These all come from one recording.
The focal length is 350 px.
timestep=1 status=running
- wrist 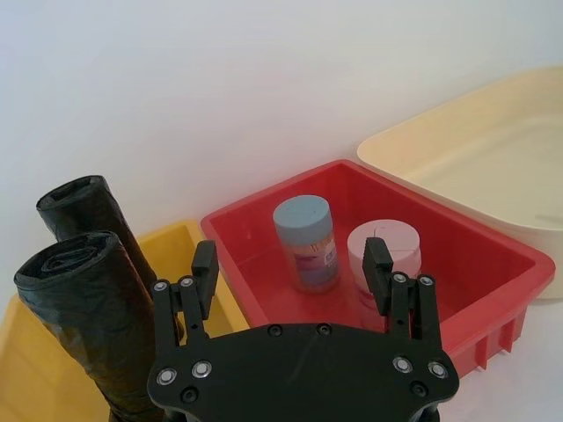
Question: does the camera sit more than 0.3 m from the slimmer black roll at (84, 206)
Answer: No

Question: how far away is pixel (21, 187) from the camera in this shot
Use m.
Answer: 0.300

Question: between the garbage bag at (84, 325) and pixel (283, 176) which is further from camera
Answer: pixel (283, 176)

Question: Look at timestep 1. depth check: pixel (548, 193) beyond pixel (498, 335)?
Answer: Yes

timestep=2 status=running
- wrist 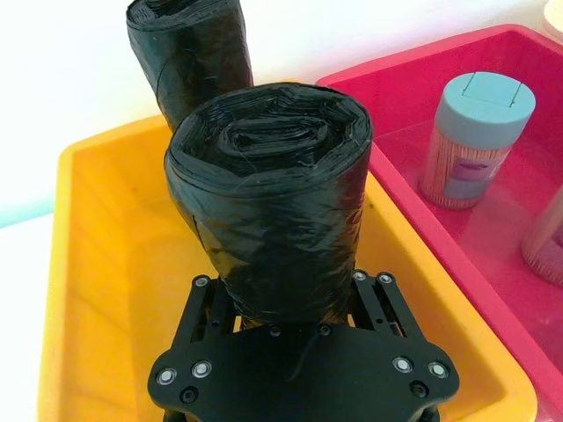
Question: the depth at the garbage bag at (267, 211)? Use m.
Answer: 0.081

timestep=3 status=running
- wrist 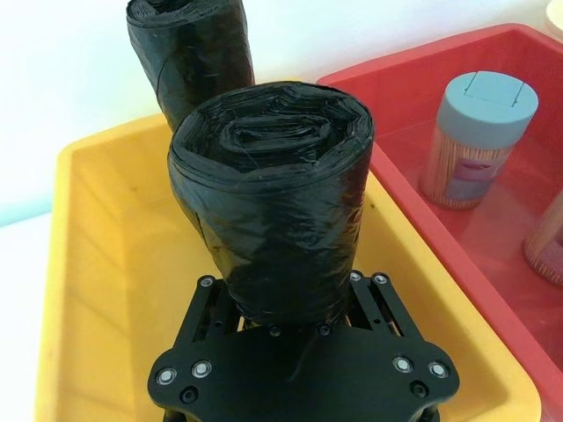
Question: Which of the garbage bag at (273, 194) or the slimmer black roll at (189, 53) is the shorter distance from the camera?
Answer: garbage bag

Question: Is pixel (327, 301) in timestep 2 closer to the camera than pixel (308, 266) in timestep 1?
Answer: Yes

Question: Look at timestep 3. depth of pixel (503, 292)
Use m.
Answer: 0.215

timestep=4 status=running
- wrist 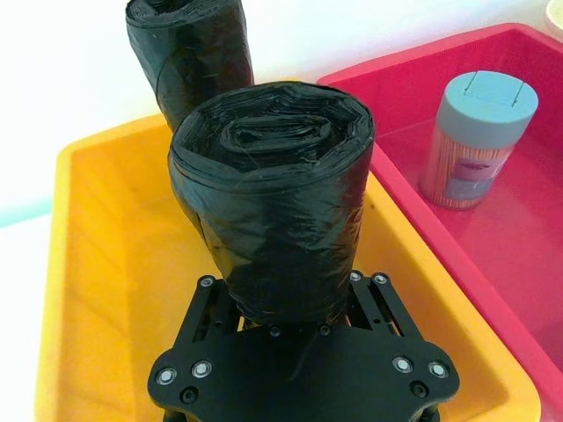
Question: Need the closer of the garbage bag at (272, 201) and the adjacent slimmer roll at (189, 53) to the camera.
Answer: garbage bag

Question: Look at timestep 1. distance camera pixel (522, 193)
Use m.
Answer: 0.400

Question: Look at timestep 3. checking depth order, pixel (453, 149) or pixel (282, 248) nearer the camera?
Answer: pixel (282, 248)

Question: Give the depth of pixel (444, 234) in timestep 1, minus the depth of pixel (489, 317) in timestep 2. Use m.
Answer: 0.144

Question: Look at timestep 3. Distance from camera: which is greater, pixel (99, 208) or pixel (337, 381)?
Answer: pixel (99, 208)

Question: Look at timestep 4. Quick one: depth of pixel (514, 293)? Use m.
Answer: 0.214

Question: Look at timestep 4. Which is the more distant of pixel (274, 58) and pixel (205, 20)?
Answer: pixel (274, 58)

